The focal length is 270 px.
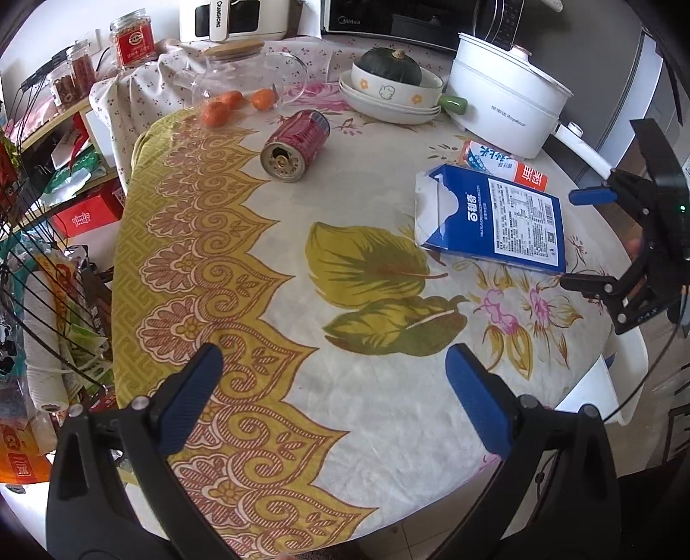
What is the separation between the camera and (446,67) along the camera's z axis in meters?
0.44

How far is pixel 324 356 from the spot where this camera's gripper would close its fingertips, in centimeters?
4.9

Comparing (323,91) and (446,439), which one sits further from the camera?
(323,91)

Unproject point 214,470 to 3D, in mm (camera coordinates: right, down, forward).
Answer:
(-76, 127, 121)

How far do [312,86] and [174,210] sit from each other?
1.149 feet

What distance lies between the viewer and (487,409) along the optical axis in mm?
67

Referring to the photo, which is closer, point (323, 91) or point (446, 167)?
point (446, 167)

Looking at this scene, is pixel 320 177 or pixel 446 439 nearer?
pixel 446 439

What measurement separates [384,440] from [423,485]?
0.153 ft

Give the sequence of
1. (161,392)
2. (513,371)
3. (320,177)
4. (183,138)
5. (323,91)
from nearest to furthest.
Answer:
(161,392), (513,371), (320,177), (183,138), (323,91)

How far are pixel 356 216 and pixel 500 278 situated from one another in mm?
154

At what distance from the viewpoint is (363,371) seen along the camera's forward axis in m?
0.17

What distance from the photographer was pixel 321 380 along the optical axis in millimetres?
164

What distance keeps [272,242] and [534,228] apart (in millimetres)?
258

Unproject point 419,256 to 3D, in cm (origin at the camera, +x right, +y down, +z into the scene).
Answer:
(7.6, -1.3, 22.6)

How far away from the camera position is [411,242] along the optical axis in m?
0.23

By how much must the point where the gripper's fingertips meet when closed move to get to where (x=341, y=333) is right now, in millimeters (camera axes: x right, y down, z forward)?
(6, 9, 53)

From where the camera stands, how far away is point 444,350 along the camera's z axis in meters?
0.18

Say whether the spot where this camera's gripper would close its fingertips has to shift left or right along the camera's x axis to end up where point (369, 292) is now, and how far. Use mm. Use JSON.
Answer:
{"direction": "right", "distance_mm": 28}

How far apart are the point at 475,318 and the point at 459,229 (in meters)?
0.08

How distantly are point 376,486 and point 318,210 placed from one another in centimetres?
23.3

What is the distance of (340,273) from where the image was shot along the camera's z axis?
21.0cm

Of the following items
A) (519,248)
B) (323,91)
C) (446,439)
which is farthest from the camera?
(323,91)

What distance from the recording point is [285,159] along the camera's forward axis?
0.24 m

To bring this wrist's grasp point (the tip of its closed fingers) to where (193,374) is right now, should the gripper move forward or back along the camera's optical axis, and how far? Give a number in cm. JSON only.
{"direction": "back", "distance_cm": 5.1}

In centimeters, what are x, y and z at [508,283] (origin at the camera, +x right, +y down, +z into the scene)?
(17.2, 1.2, 21.9)

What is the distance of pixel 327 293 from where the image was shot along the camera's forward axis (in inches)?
7.87
